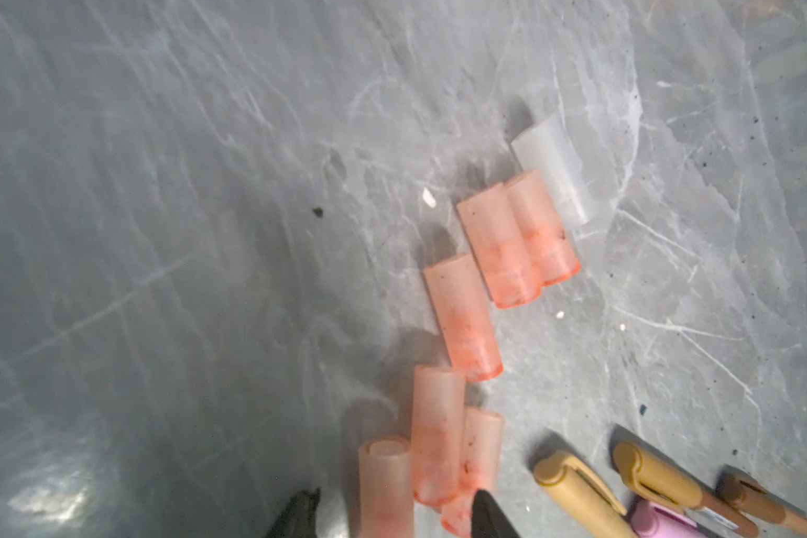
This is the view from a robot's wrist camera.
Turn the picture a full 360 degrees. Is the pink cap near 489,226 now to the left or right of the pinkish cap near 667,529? left
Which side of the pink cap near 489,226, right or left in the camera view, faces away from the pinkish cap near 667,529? left
